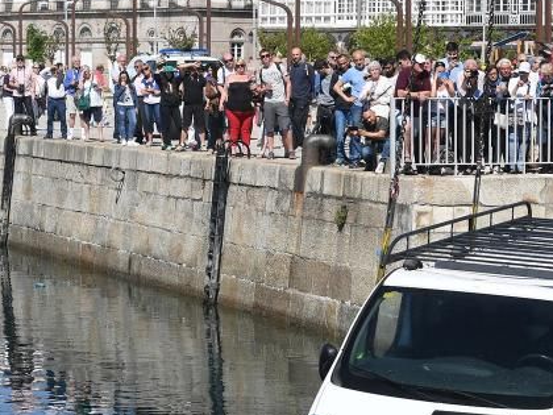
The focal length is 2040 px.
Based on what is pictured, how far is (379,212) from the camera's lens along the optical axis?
2514 cm

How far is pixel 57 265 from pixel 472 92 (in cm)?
1335

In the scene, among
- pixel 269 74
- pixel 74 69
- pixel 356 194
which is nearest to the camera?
pixel 356 194

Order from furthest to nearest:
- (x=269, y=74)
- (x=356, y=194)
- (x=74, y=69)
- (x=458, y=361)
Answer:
(x=74, y=69) > (x=269, y=74) > (x=356, y=194) > (x=458, y=361)

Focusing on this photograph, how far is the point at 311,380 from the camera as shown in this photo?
23212 mm

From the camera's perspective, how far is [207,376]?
78.5ft

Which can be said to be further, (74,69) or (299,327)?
(74,69)

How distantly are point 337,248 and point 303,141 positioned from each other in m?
2.16

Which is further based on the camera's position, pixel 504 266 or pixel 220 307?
pixel 220 307

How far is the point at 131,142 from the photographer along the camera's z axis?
36.3m

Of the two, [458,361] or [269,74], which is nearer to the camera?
[458,361]

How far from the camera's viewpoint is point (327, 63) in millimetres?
28609

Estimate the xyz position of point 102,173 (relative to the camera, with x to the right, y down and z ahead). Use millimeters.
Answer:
(-2978, -581, 35053)

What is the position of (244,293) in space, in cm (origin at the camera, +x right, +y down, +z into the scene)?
(-46, 122, 2909)

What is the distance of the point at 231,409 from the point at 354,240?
465cm

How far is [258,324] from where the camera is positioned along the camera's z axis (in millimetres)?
28002

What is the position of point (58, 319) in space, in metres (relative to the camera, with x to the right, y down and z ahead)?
(-3.11, 1.60, 29.27)

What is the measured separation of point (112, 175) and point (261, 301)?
6.78 m

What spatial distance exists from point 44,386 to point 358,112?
6.16 meters

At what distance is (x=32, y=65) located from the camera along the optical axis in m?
40.8

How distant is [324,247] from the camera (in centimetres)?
2661

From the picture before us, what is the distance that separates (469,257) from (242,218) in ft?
52.9

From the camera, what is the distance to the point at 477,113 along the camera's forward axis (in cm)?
1995
